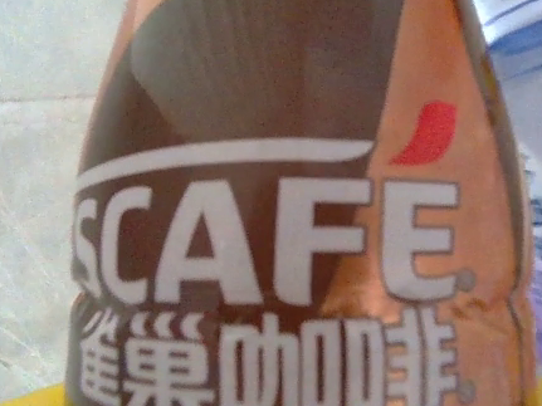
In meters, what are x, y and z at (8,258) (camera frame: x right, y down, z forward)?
(-0.066, 0.014, 0.128)

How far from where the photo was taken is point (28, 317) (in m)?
0.128

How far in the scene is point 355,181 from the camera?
0.197 ft

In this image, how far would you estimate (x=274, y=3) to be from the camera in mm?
67

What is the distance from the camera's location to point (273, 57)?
64 millimetres

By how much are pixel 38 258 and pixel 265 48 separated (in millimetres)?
93

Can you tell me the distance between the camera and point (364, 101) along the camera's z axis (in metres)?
0.062

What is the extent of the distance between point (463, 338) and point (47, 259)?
0.107 meters

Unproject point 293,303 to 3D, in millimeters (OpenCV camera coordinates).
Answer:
(3, 12, 57)

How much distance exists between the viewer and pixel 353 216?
0.059 meters

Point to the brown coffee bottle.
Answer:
[306,248]

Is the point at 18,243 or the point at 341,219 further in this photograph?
the point at 18,243

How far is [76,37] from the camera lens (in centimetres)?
13.1

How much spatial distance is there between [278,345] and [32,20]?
11.6 centimetres

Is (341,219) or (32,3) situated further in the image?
(32,3)

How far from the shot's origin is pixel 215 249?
60 mm

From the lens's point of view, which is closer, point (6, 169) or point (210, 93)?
point (210, 93)
